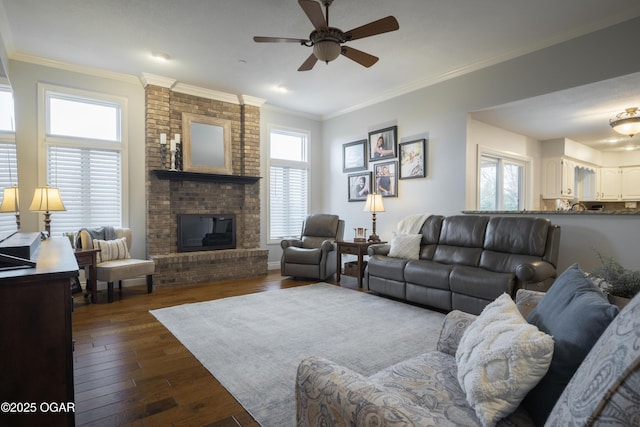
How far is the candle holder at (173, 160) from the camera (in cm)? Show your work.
Edge pixels: (173, 149), (173, 170)
True span ≈ 32.4 cm
Span in pixels = 170 - 149 = 21 px
Focal length ≈ 330 px
Depth = focal length * true span / span in pixels = 330 * 32.4 / 21 = 509.1 cm
